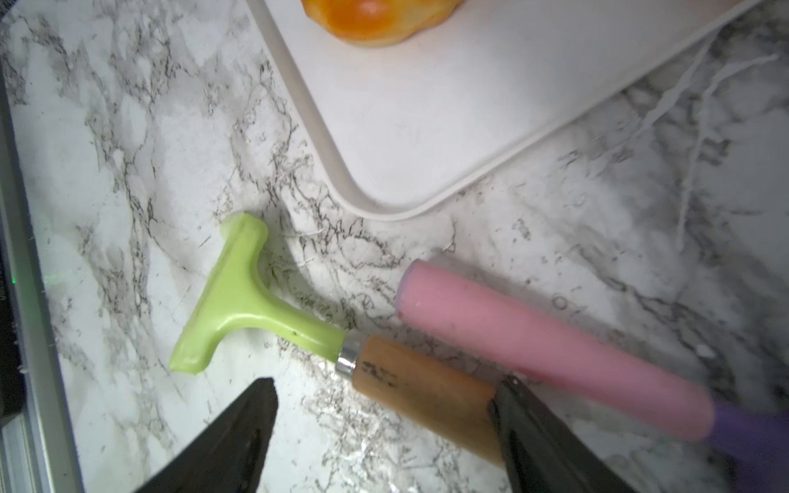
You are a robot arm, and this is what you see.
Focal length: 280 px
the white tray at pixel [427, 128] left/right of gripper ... right
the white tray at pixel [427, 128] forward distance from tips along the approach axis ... 8.0 cm
